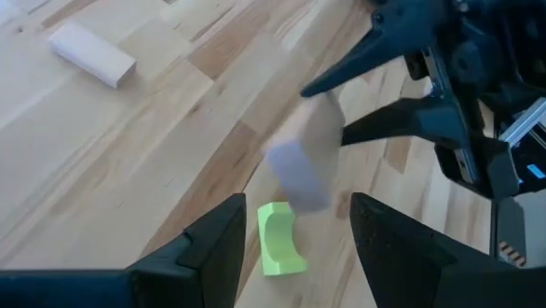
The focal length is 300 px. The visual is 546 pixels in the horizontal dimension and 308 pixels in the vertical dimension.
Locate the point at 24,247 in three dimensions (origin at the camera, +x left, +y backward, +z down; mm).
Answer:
(164, -198, 62)

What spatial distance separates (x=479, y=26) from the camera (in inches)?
6.64

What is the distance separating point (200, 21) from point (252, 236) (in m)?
0.24

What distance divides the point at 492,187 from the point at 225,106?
234mm

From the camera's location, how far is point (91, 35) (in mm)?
262

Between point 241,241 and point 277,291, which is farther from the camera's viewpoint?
point 277,291

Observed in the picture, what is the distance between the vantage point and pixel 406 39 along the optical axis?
175mm

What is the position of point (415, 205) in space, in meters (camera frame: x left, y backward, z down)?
(-0.186, -0.391, 0.068)

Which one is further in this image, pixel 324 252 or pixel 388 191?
pixel 388 191

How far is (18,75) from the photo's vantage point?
23.1 cm

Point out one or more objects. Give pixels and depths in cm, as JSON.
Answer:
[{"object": "light green arch block", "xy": [279, 239], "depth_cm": 27.6}]

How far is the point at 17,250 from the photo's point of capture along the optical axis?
0.641 ft

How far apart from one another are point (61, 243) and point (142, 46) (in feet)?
0.61

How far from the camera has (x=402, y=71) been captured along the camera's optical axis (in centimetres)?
49.6

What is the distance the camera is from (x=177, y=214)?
0.821 feet

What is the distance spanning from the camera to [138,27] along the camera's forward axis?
29.5 centimetres

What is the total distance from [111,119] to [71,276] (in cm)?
24.8
